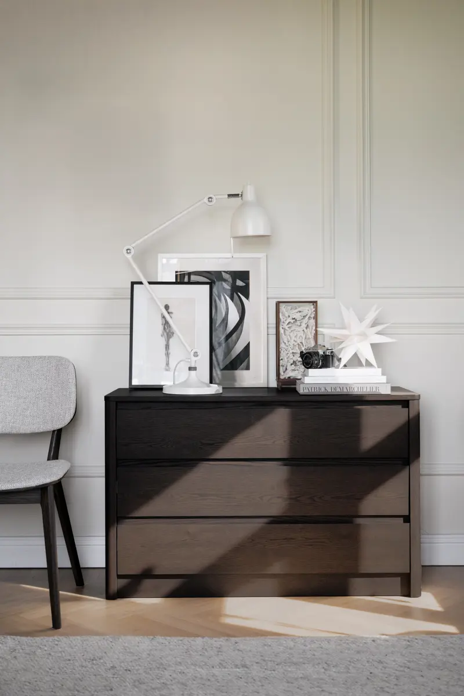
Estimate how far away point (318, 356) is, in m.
3.287
